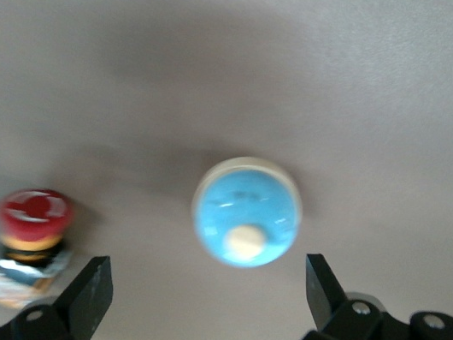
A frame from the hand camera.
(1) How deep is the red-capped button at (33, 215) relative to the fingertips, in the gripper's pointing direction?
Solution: 0.035m
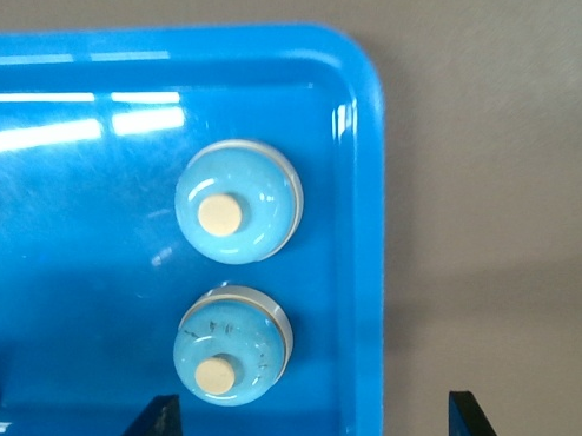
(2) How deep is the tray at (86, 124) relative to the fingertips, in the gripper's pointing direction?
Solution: 0.094m
